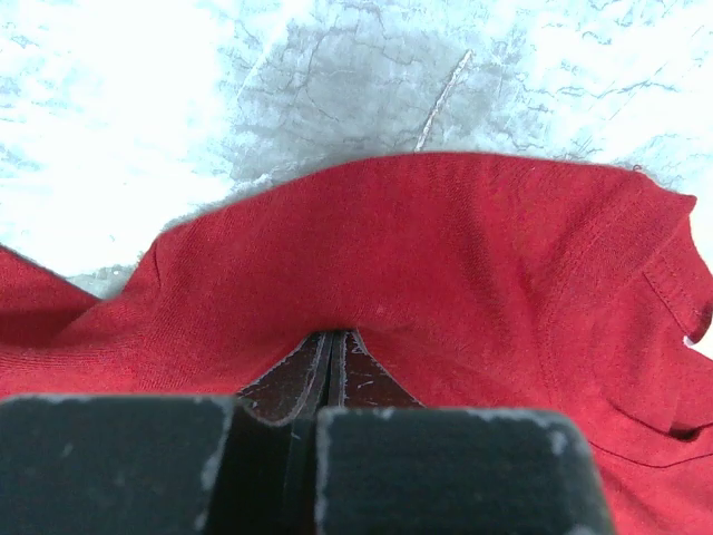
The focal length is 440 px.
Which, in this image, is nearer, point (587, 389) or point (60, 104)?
point (60, 104)

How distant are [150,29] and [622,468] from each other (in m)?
0.265

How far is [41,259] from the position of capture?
0.416 ft

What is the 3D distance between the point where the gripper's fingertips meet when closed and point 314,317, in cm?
0.8

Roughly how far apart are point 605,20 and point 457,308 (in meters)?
0.100

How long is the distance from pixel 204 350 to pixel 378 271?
2.43 inches

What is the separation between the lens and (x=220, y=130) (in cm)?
12.2

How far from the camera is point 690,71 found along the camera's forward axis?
0.141 metres

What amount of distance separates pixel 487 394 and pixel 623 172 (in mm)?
97

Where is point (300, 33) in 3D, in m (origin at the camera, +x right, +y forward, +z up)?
(-0.015, 0.116, 0.063)

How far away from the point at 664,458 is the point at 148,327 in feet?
0.795

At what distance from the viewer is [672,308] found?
0.582ft

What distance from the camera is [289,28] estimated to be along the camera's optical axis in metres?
0.115

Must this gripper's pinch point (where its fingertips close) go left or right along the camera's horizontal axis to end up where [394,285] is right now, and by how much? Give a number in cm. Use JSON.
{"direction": "right", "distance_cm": 1.9}

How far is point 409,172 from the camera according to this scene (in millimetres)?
136

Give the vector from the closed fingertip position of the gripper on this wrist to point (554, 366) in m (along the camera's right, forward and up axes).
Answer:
(0.088, 0.029, -0.022)

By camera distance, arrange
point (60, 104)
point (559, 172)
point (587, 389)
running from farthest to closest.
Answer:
point (587, 389), point (559, 172), point (60, 104)

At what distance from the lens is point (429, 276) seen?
14.9cm

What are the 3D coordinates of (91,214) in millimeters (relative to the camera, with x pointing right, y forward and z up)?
(-76, 124, 16)

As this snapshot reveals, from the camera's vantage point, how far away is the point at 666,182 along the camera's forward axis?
157 millimetres

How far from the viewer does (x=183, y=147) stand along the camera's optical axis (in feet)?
0.400

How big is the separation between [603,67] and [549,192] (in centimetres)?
4.1

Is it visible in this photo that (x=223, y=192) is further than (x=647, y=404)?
No

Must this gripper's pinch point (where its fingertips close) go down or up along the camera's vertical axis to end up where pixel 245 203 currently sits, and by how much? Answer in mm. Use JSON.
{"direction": "up", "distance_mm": 38}

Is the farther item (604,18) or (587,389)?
(587,389)

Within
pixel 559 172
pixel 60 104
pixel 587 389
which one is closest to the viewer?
pixel 60 104

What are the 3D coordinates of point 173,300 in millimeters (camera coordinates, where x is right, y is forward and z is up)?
(-55, 133, -9)
